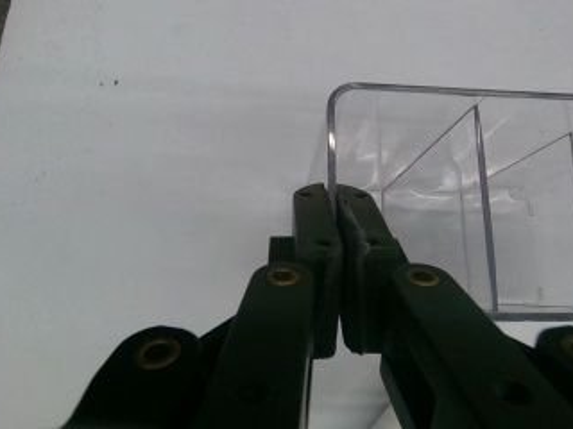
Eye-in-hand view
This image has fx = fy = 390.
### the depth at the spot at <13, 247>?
0.194 m.

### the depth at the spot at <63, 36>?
0.223 m.

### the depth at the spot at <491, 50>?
0.245 m.

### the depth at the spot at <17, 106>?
0.211 m.

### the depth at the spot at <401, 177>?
0.202 m.

